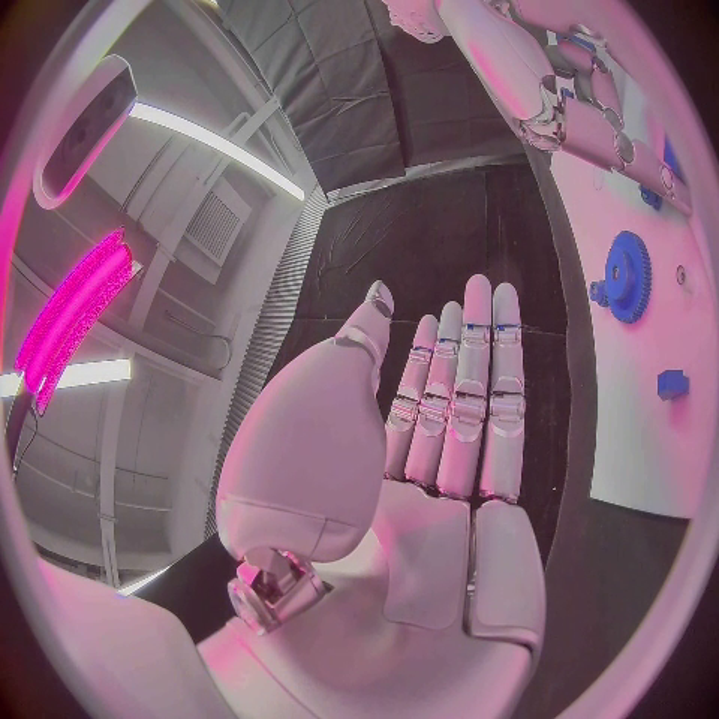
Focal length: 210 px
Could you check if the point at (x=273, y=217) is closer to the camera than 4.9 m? yes
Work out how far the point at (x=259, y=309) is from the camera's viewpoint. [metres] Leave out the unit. 1.81
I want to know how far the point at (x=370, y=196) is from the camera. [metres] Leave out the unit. 1.25
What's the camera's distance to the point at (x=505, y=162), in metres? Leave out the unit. 0.73
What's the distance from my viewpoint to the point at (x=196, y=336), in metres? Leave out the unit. 1.57
